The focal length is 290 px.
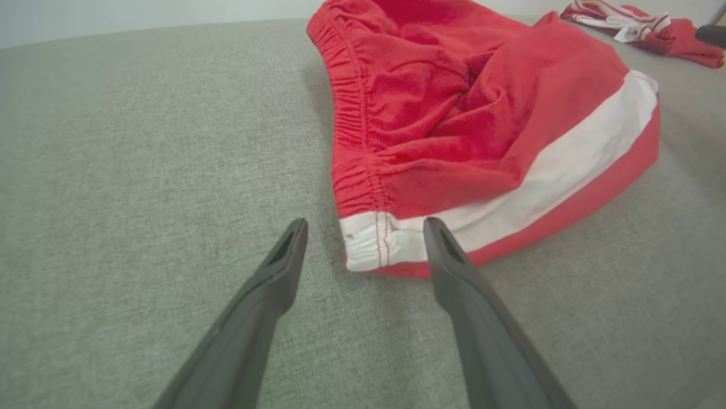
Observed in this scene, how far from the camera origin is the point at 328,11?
17.6 centimetres

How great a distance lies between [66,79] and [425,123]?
0.273 meters

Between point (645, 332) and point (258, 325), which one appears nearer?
point (258, 325)

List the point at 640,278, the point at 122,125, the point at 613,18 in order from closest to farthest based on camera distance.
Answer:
the point at 640,278, the point at 122,125, the point at 613,18

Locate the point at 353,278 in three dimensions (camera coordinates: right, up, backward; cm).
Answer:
(-0.4, -3.4, -12.8)

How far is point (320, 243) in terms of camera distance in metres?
0.136

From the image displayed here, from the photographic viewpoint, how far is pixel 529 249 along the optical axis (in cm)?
14.9

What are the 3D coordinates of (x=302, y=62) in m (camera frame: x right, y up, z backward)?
(-0.052, 0.122, -0.246)

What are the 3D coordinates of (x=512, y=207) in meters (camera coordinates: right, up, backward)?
(0.072, -0.002, -0.134)

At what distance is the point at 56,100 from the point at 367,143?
0.229 metres

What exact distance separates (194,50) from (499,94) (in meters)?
0.257

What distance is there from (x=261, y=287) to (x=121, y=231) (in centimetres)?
10.4

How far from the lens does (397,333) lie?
116 mm

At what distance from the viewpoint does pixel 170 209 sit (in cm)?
14.1

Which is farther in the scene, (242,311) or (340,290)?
(340,290)

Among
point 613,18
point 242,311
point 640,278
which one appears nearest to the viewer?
point 242,311

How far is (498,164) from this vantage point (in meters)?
0.138

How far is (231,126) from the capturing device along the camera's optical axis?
0.182 meters

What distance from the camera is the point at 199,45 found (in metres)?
0.261

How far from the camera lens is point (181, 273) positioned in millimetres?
122

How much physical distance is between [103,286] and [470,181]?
165mm

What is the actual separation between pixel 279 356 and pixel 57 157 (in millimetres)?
175

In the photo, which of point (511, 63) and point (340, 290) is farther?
point (511, 63)
